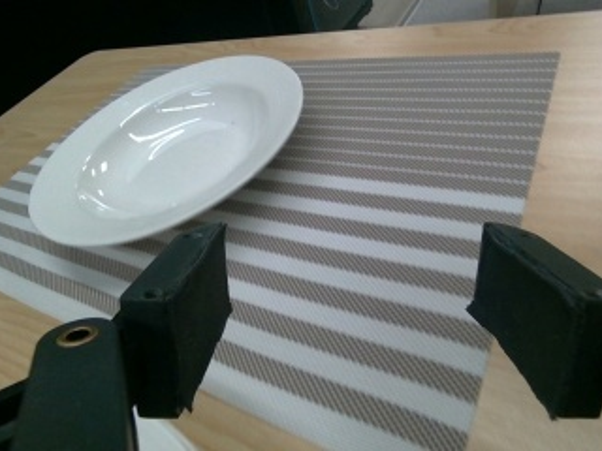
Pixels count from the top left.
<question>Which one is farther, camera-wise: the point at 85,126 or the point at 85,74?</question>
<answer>the point at 85,74</answer>
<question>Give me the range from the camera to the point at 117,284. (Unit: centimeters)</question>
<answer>26.6 centimetres</answer>
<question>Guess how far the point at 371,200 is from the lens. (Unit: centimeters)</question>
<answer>24.6 centimetres</answer>
